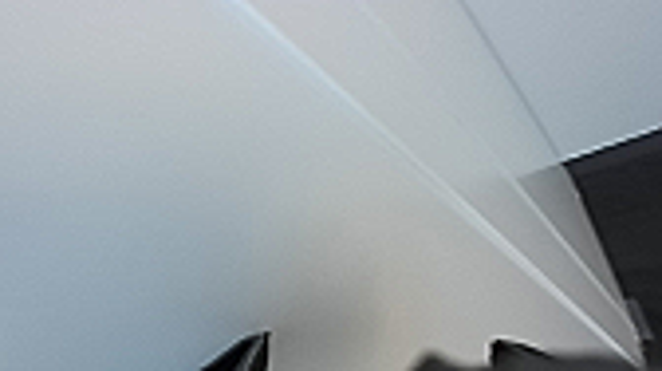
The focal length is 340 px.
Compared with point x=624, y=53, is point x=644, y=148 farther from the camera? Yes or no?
Yes.
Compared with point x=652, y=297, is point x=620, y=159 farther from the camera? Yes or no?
Yes.
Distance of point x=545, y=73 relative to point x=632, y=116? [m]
0.318 m.
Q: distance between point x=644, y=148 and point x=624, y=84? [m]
0.300 m.
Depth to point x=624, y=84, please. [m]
0.840 m.
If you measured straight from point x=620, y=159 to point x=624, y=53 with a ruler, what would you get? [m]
0.423 m.
